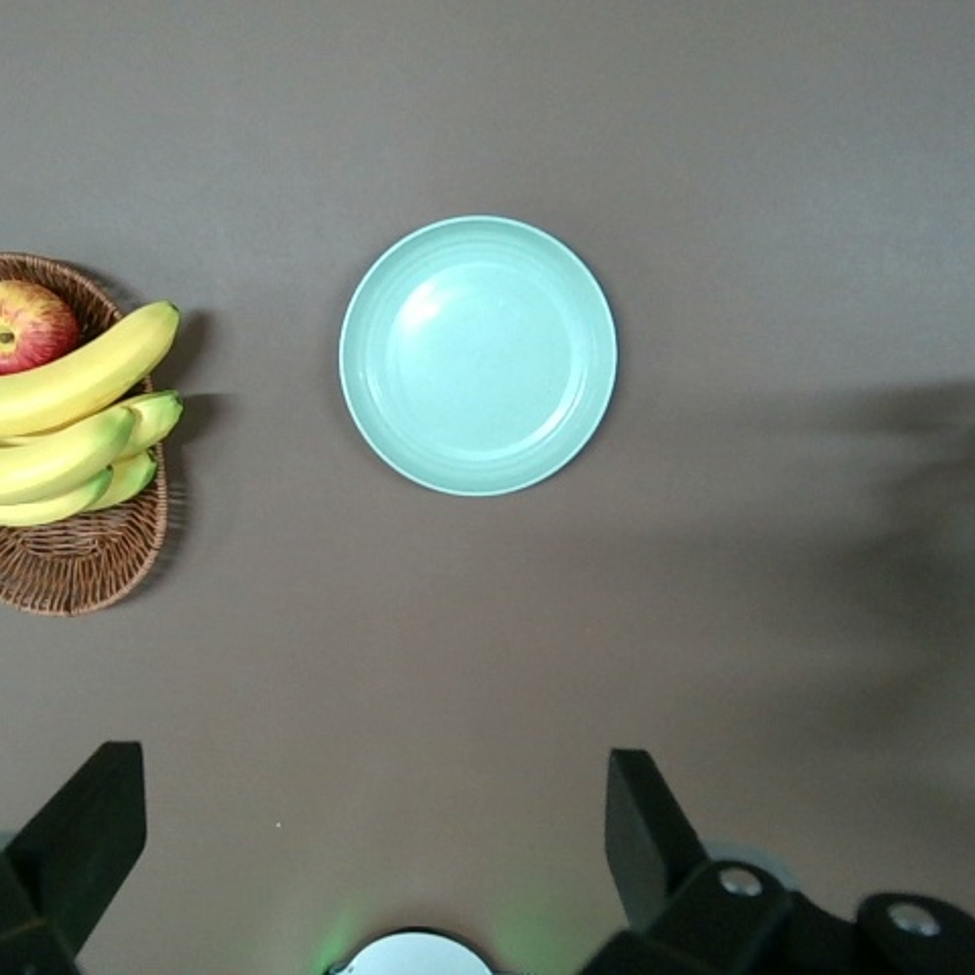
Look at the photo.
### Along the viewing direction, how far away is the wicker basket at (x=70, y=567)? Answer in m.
0.642 m

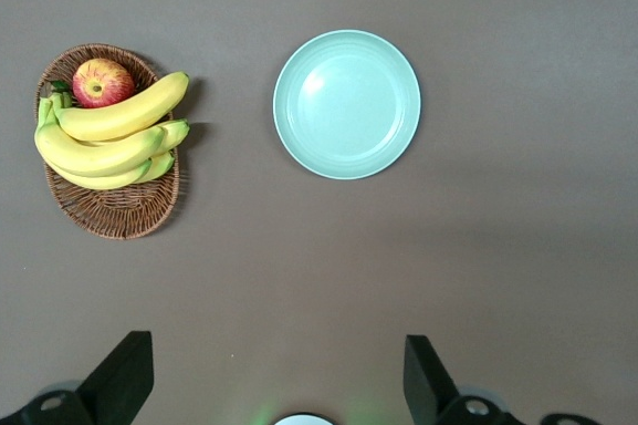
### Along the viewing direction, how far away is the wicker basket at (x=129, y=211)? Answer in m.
0.657 m

